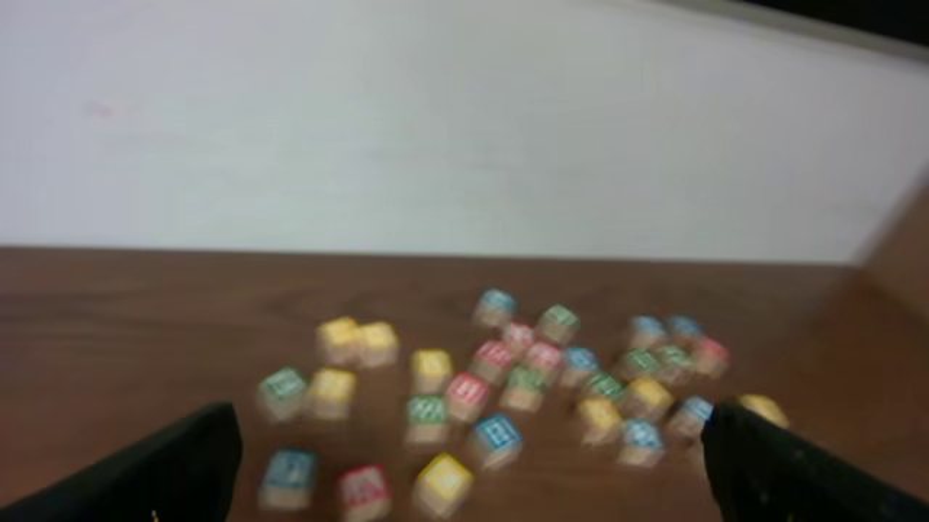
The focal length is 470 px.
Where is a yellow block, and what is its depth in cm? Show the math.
Pixel: (446, 477)
Endpoints: (430, 463), (464, 490)
Span in pixels = √((464 - 430)² + (490 - 463)²) = 43 px
Real span ≈ 3.5 cm
Distance = focal length · real span / span in pixels = 470 · 3.5 / 43 = 38.3 cm
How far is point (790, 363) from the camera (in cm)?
65.2
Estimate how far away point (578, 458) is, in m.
0.457
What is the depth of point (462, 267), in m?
0.661
